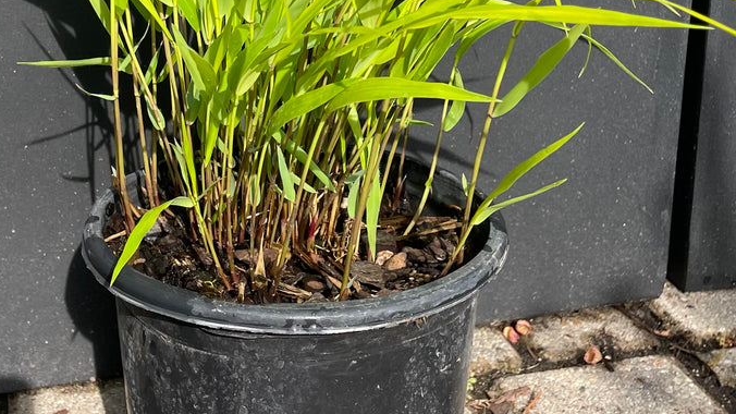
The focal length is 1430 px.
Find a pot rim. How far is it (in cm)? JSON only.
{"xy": [302, 314], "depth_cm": 87.9}
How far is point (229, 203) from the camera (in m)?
0.953
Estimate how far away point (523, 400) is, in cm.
122.5
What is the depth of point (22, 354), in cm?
122.3
